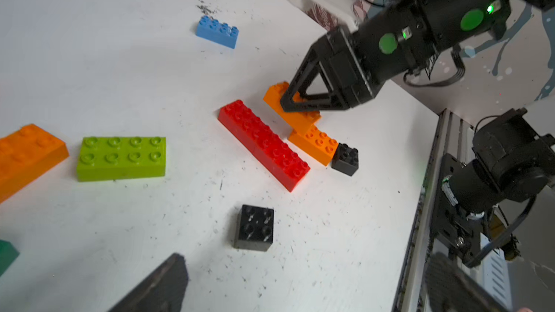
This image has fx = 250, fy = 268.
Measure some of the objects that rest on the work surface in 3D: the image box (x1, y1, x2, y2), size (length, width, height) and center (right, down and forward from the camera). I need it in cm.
- green toy brick: [77, 137, 166, 182], [6.2, 3.2, 2.4], [-13.7, 0.1, 24.4] cm
- black toy brick: [234, 205, 274, 251], [3.3, 3.0, 2.4], [-2.1, 6.2, 24.6] cm
- red toy brick: [218, 100, 310, 192], [12.5, 3.1, 2.2], [-2.0, -1.6, 30.6] cm
- black toy brick: [331, 143, 358, 176], [3.5, 2.6, 2.2], [9.3, 0.3, 33.9] cm

